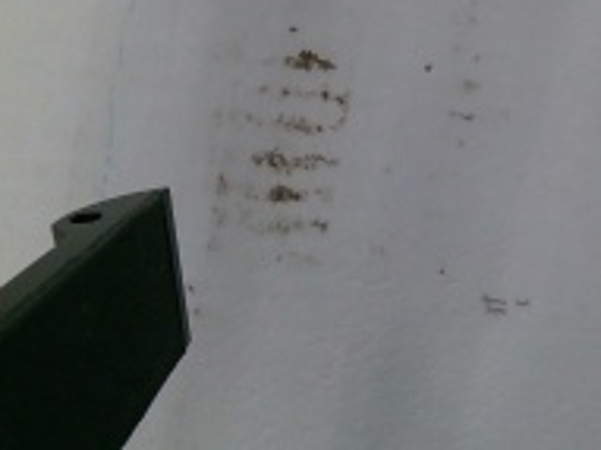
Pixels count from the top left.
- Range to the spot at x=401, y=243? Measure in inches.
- 9.1 inches.
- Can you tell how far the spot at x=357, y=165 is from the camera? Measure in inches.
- 9.1 inches.
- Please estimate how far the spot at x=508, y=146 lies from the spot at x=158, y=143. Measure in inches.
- 4.6 inches.
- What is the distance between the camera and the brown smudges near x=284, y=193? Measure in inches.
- 9.3 inches.
